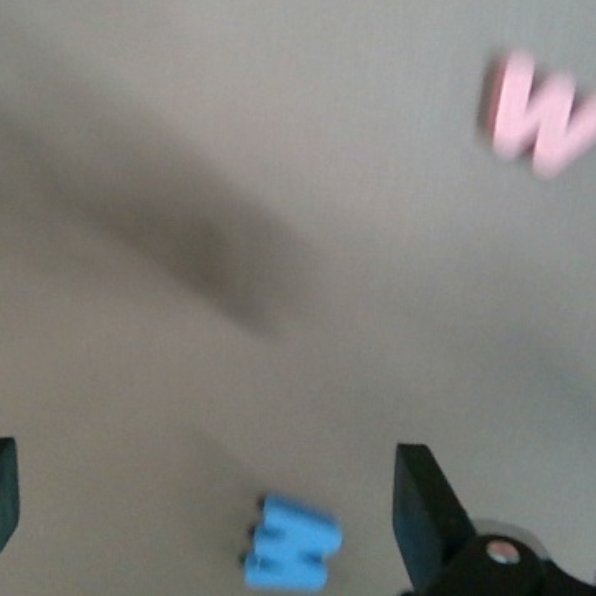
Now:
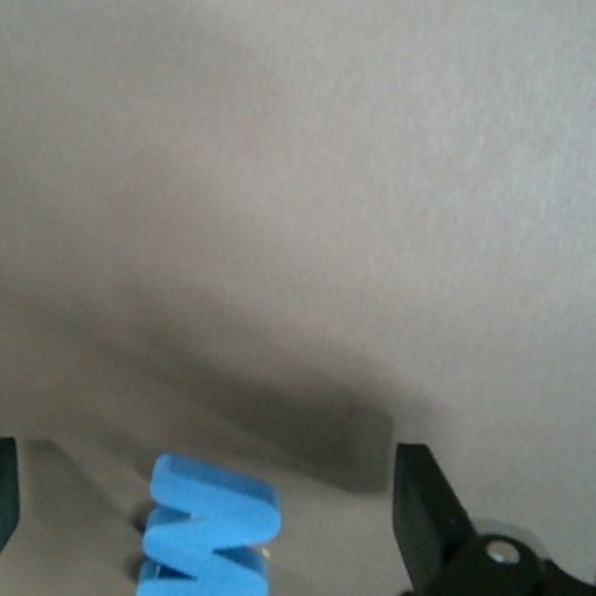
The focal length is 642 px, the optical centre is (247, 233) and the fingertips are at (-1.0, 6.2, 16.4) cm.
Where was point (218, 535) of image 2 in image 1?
[302, 548]
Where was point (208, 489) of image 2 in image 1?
[297, 519]
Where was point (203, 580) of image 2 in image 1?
[289, 573]
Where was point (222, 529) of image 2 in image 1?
[304, 544]
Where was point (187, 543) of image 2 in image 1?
[281, 551]
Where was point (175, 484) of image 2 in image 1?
[279, 518]
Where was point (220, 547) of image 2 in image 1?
[302, 554]
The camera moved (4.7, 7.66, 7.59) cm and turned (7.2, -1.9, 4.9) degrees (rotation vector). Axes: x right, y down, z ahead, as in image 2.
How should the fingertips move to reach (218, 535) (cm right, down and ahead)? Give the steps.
Match in image 1: (302, 548)
Lens distortion: small
With the camera's turn undone = (302, 548) rotated by (-7.2, 1.9, -4.9) degrees = (361, 649)
Disparity in x = 361 − 218 = 143 px
Pixels from centre = 361 − 247 = 114 px
Depth = (focal length × move right − pixels from centre × move ahead) ÷ disparity = (642 × 4.7 − 114 × 7.59) ÷ 143 = (3017.4 − 865.26) ÷ 143 = 2152.14 ÷ 143 = 15.0 cm
Right of the camera = (x − centre x) × depth ÷ focal length = (218 − 247) × 15.0 ÷ 642 = -0.7 cm
Down from the camera = (y − centre y) × depth ÷ focal length = (535 − 233) × 15.0 ÷ 642 = 7.1 cm
Offset = (right, down, depth) − fingertips = (-0.7, 7.1, 15.0) − (-1.0, 6.2, 16.4) = (0.3, 0.9, -1.4) cm
Between the fingers? yes
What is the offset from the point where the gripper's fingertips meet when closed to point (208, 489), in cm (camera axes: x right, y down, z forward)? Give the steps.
Match in image 1: (297, 519)
Lens distortion: small
With the camera's turn undone = (297, 519) rotated by (-7.2, 1.9, -4.9) degrees = (352, 616)
Disparity in x = 352 − 208 = 144 px
Pixels from centre = 352 − 247 = 105 px
Depth = (focal length × move right − pixels from centre × move ahead) ÷ disparity = (642 × 4.7 − 105 × 7.59) ÷ 144 = (3017.4 − 796.95) ÷ 144 = 2220.45 ÷ 144 = 15.4 cm
Right of the camera = (x − centre x) × depth ÷ focal length = (208 − 247) × 15.4 ÷ 642 = -0.9 cm
Down from the camera = (y − centre y) × depth ÷ focal length = (489 − 233) × 15.4 ÷ 642 = 6.1 cm
Offset = (right, down, depth) − fingertips = (-0.9, 6.1, 15.4) − (-1.0, 6.2, 16.4) = (0.1, -0.1, -1.0) cm
Between the fingers? yes
